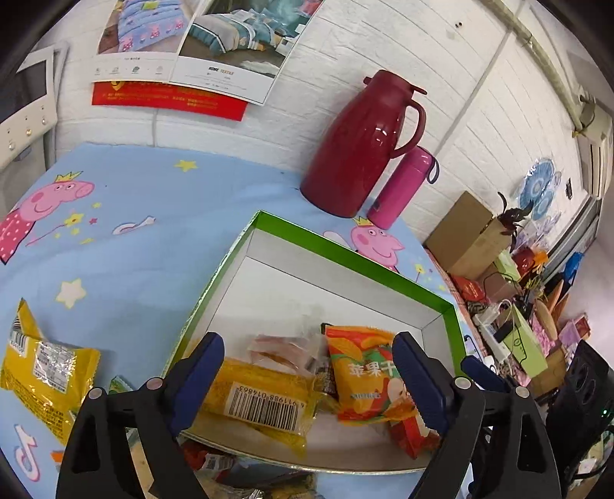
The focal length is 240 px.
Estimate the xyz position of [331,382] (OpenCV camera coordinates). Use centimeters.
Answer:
(1.9, 9.2, 17.7)

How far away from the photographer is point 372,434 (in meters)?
0.184

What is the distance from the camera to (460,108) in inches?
15.92

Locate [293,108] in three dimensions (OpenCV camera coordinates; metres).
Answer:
(-0.028, -0.320, 0.390)

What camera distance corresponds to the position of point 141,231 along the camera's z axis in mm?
233

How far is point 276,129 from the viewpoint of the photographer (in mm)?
417

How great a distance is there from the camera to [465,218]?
61.8cm

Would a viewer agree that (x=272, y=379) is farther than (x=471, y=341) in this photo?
No

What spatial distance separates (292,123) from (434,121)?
0.354 m

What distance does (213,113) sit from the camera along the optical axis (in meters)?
0.349

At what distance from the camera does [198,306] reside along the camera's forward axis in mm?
136

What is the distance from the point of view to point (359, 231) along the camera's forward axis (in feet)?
1.453

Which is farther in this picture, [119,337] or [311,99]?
[311,99]

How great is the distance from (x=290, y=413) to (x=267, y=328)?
4.11 inches

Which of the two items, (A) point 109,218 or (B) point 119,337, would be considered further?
(A) point 109,218

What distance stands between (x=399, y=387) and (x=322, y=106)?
48.6cm

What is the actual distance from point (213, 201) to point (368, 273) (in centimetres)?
24.3

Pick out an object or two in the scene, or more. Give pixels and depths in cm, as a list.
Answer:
- yellow barcoded pack [261, 395]: 13.4 cm
- orange dried-apple bag [365, 376]: 17.0 cm
- blue cartoon counter [127, 246]: 21.1 cm
- small pinkish packet [280, 347]: 17.4 cm
